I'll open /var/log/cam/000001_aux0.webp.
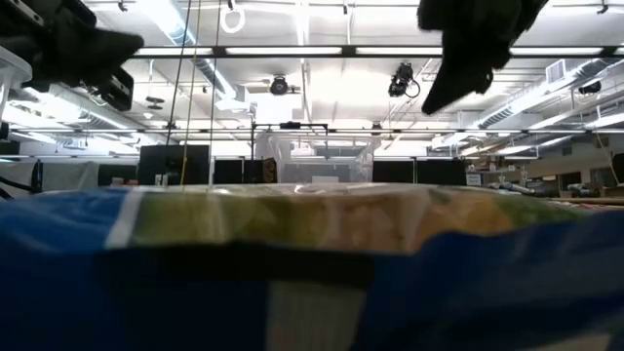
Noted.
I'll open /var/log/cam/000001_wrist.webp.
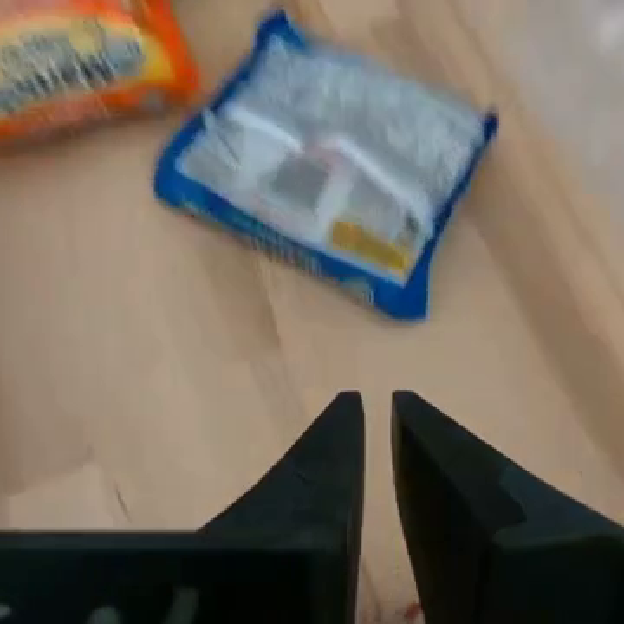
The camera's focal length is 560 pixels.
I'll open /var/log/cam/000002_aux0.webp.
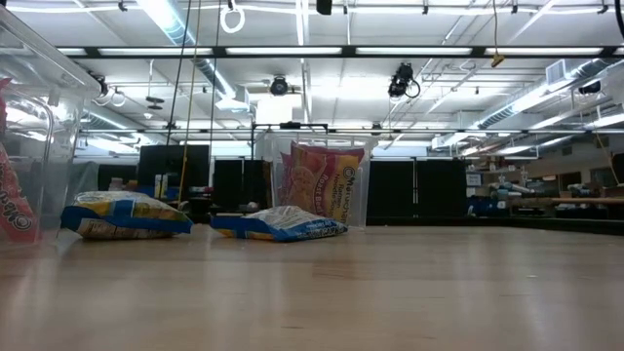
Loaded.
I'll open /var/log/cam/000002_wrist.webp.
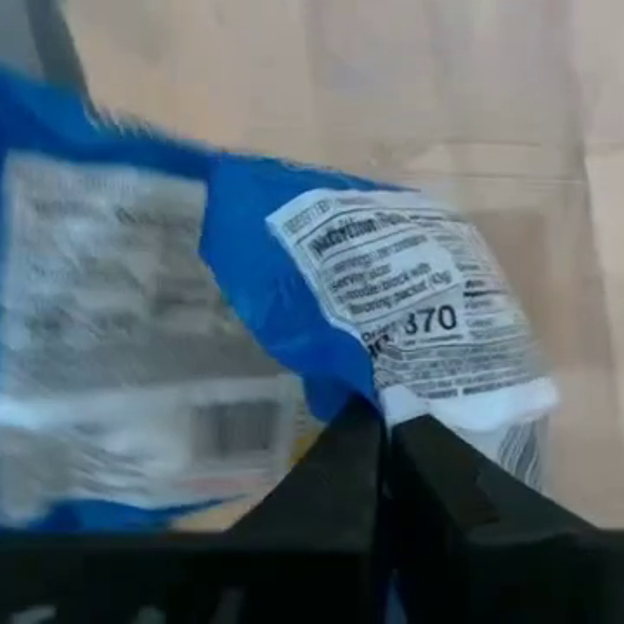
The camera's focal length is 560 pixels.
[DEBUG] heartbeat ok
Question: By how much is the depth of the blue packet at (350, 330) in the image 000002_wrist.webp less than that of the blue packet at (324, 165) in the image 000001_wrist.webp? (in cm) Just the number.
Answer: 16

